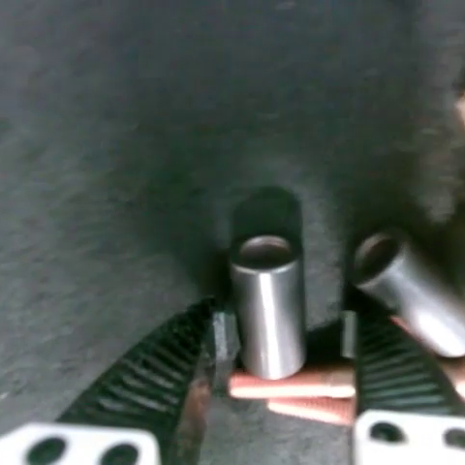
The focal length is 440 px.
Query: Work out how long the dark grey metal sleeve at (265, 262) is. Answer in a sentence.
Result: I'd put the dark grey metal sleeve at (265, 262) at 37 millimeters.
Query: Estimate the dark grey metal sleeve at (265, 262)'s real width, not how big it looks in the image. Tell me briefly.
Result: Maybe 16 millimeters.
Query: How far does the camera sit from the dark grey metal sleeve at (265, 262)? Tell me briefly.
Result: Depth: 99 millimeters.
